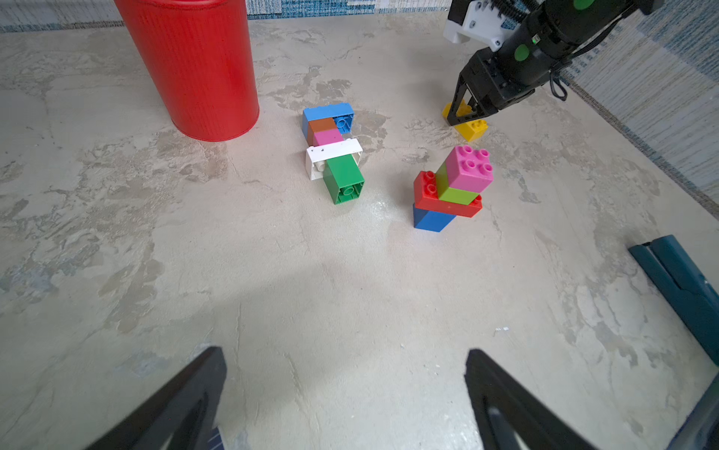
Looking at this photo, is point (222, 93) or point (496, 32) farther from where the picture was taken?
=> Point (496, 32)
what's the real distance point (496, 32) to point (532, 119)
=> 8.0 in
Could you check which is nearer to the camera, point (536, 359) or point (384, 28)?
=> Point (536, 359)
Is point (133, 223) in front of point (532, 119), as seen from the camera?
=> Yes
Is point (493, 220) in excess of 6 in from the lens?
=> Yes
